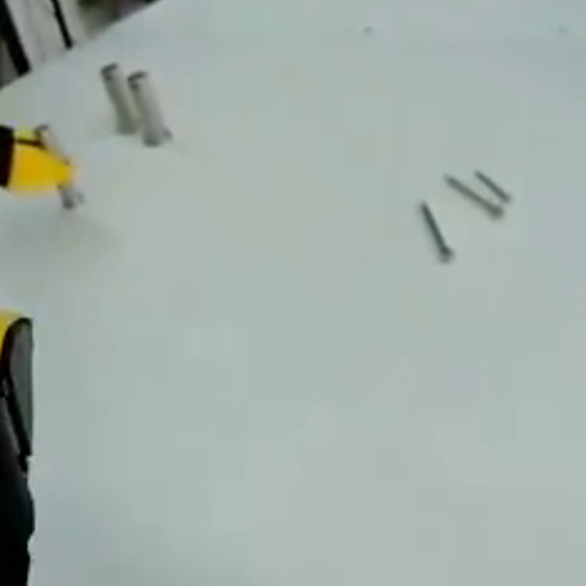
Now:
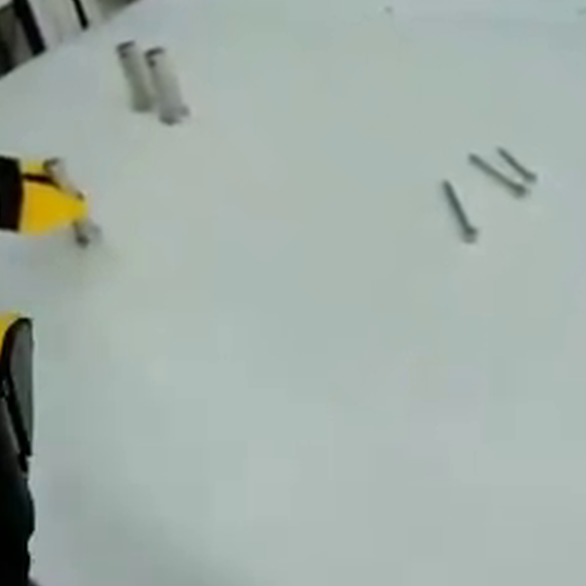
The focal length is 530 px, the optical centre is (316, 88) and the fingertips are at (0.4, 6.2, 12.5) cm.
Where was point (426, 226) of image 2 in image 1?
[407, 245]
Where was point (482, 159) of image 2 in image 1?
[459, 181]
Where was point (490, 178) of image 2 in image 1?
[467, 199]
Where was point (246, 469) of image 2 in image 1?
[235, 476]
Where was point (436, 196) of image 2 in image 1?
[415, 217]
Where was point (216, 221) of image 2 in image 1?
[201, 241]
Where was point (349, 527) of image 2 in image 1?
[336, 532]
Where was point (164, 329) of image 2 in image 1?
[152, 342]
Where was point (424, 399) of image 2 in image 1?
[407, 412]
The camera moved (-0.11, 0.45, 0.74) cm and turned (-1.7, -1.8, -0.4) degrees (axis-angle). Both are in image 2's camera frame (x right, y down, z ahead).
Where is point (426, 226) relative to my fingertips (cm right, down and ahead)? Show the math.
Same point in image 1: (407, 245)
Lens distortion: small
Corrected for the turn = (407, 245) rotated by (1.7, 1.8, 0.4) degrees = (422, 230)
Shift in x = 422 - 426 = -4 px, too small to triangulate
Estimated depth ≈ 28.5 cm
Right of the camera ≈ 6.2 cm
Down from the camera ≈ 7.7 cm
Offset = (right, down, depth) - fingertips = (6.2, 7.7, 28.5) - (0.4, 6.2, 12.5) = (5.8, 1.5, 16.0) cm
Between the fingers? no
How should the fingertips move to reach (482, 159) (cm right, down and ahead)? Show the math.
Same point in image 1: (459, 181)
Lens distortion: small
Corrected for the turn = (459, 181) rotated by (1.7, 1.8, 0.4) degrees = (476, 167)
Shift in y = 167 - 159 = 8 px, too small to triangulate
Estimated depth ≈ 32.7 cm
Right of the camera ≈ 10.6 cm
Down from the camera ≈ 4.5 cm
Offset = (right, down, depth) - fingertips = (10.6, 4.5, 32.7) - (0.4, 6.2, 12.5) = (10.2, -1.7, 20.2) cm
Between the fingers? no
